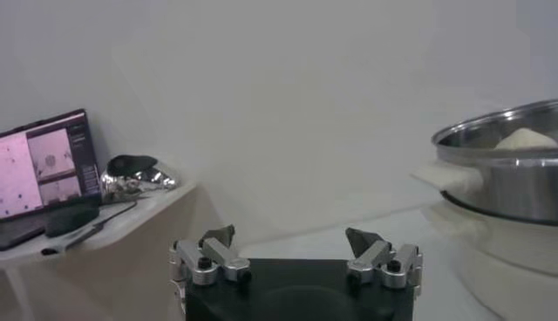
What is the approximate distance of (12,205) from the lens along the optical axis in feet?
2.57

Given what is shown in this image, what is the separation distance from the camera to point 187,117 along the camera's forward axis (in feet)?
2.41

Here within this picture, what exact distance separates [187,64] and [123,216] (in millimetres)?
396

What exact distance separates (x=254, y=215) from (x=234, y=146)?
18.9cm

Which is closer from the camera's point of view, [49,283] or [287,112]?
[287,112]

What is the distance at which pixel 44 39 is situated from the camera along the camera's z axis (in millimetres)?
743

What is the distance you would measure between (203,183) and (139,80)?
0.31 m

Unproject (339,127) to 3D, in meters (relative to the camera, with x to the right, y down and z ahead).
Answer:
(0.144, -0.082, 0.697)

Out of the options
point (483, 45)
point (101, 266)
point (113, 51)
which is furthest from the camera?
point (101, 266)

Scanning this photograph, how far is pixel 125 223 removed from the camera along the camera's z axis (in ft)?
1.56

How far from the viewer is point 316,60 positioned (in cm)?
67.5

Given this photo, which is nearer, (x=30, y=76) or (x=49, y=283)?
(x=30, y=76)

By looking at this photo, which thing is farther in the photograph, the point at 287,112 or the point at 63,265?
the point at 63,265

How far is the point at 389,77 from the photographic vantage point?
664mm

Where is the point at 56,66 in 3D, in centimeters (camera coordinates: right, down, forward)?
(-59.4, -25.1, 75.1)

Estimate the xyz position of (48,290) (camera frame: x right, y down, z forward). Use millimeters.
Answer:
(-724, 402, 886)

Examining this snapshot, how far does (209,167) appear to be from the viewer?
752 mm

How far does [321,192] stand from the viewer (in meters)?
0.73

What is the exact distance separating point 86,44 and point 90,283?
0.69 m

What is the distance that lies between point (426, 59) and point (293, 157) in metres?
0.38

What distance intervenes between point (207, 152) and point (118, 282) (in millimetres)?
498

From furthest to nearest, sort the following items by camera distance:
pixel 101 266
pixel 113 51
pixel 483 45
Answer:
pixel 101 266
pixel 113 51
pixel 483 45

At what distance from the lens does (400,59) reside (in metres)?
0.65
